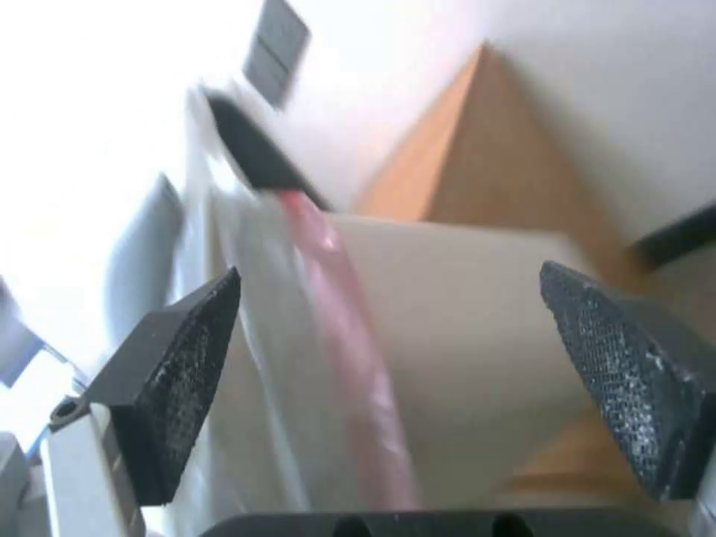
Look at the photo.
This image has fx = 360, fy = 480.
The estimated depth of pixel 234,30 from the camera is 719 mm.
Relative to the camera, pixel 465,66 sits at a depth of 566 mm.
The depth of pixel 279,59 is 717 mm.
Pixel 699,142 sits 504 mm from the camera.
